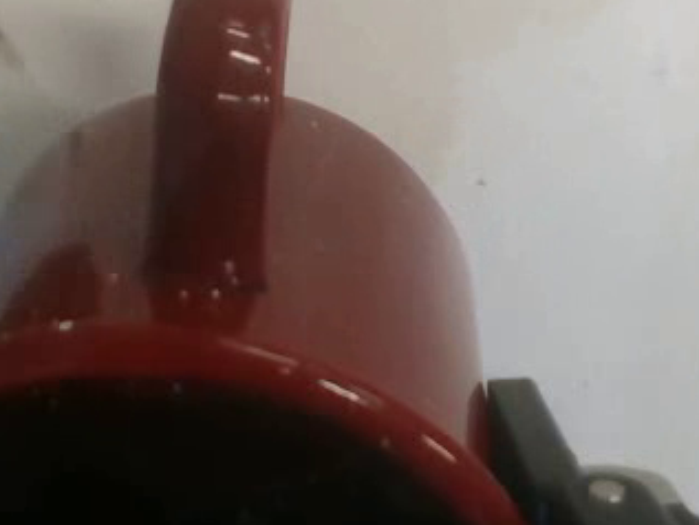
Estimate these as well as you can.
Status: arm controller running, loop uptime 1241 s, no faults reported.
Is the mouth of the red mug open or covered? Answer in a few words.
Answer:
Open
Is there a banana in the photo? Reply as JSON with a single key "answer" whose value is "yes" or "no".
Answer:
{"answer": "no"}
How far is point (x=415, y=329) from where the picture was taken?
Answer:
14.8 cm.
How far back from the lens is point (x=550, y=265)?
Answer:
27.1 cm.
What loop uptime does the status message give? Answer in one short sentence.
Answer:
The loop uptime is 1241 s.
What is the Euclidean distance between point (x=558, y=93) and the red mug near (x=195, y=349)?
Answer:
15.8 cm.
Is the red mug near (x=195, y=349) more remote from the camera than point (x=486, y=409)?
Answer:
No.
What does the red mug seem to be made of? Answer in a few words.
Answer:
Glazed ceramic or enamelled metal
